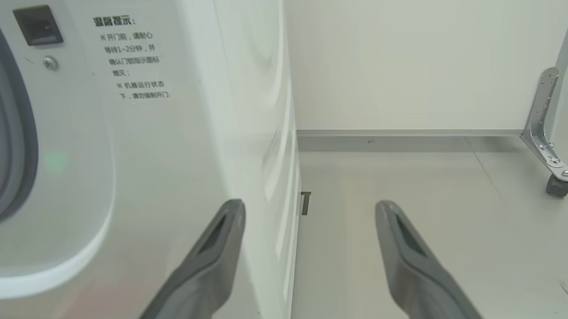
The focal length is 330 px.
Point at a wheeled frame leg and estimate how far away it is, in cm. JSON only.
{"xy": [561, 178], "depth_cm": 67.8}
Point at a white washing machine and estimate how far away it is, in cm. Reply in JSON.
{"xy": [86, 47], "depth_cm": 17.8}
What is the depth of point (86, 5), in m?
0.166
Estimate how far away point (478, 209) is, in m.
0.700
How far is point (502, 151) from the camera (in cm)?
86.9
